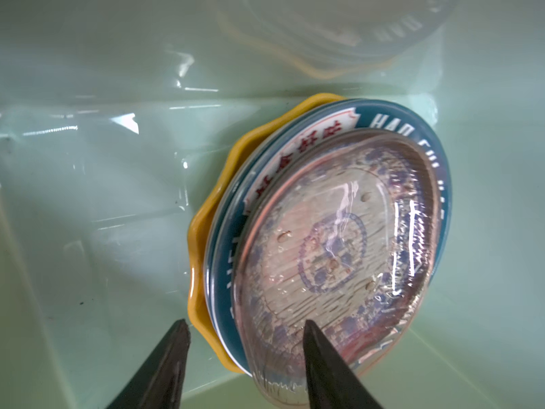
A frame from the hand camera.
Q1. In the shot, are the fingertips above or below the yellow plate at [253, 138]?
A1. Below.

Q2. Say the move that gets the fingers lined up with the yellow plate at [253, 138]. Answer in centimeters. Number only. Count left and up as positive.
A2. [-0.6, 6.1]

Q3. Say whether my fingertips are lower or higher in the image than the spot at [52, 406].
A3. Higher.

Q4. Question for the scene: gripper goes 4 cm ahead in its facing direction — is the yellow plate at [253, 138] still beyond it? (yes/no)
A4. Yes.

